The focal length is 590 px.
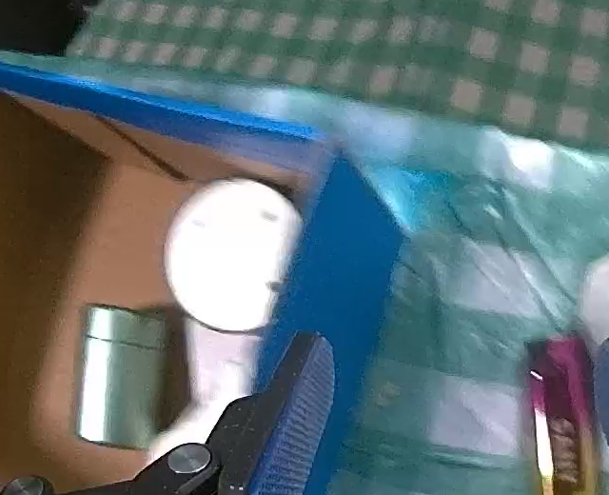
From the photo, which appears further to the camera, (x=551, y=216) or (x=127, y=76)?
(x=127, y=76)

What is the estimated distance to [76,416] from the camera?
0.850 ft

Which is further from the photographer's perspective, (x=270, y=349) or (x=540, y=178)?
(x=540, y=178)

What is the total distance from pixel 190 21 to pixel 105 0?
194 mm

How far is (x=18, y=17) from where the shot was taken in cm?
102.8

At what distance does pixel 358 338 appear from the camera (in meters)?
0.225

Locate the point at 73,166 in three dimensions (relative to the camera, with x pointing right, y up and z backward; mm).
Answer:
(-145, 46, -343)

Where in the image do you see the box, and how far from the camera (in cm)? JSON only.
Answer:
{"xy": [343, 251], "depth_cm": 18.8}

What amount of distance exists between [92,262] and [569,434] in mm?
259

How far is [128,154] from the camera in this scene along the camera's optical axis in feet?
0.959

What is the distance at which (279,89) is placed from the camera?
0.993 feet

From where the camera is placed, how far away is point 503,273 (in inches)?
9.45

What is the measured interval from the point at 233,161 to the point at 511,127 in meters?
0.470

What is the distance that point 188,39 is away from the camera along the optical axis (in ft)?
2.676

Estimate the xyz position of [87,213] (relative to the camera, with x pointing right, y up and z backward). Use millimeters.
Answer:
(-130, 17, -332)

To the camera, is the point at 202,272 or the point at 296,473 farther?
the point at 202,272

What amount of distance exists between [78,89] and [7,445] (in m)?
0.237

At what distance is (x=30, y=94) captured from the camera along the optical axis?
9.53 inches
